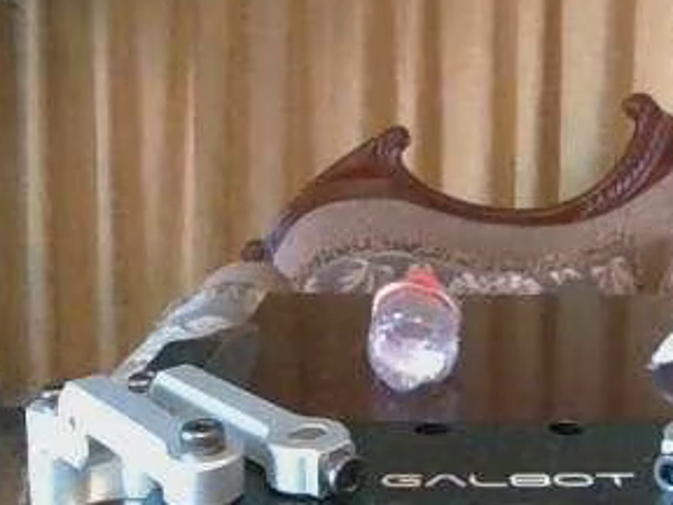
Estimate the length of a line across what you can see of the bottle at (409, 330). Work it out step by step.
Real size ≈ 6.4 cm
Opposite edges: (370, 330), (459, 330)
Size in the image = 459 - 370 = 89 px
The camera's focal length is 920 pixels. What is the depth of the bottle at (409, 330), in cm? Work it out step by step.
Depth = focal length * real size / size in the image = 920 * 6.4 / 89 = 66.2 cm
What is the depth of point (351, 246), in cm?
187.8
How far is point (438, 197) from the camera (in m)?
2.10
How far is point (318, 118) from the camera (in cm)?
263.9
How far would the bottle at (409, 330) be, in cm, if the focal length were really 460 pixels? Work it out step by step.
Depth = focal length * real size / size in the image = 460 * 6.4 / 89 = 33.1 cm
